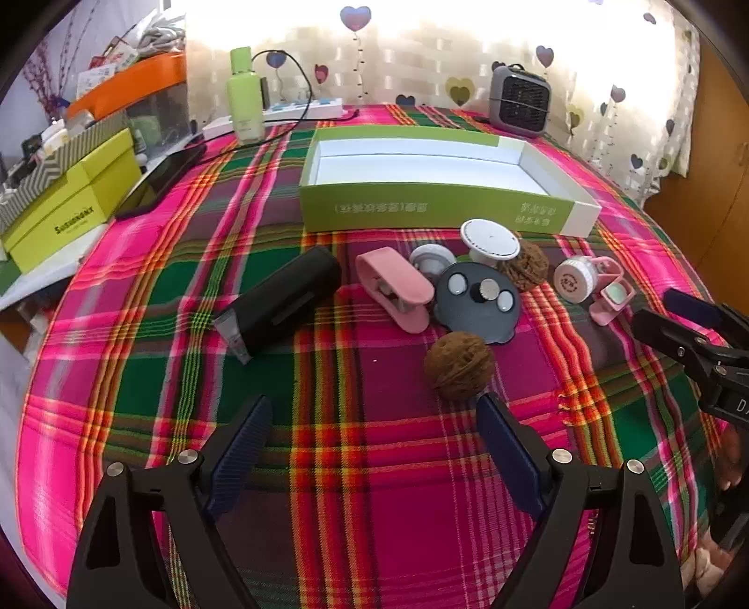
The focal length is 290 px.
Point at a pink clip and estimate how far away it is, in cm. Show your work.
Location: (388, 278)
Edges: (365, 252), (429, 319)
Apparent size = sqrt((429 - 365)**2 + (319 - 252)**2) = 93 px
True size ~ 4.6 cm
Depth = focal length * true size / apparent size = 290 * 4.6 / 93 = 14.3 cm
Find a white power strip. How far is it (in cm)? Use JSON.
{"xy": [321, 108], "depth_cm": 38.0}
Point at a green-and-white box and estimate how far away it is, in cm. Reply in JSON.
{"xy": [466, 166], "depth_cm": 26.6}
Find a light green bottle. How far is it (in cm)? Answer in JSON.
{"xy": [243, 87], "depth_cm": 26.1}
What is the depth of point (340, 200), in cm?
16.8
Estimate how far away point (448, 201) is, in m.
0.173
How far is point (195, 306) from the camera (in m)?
0.150
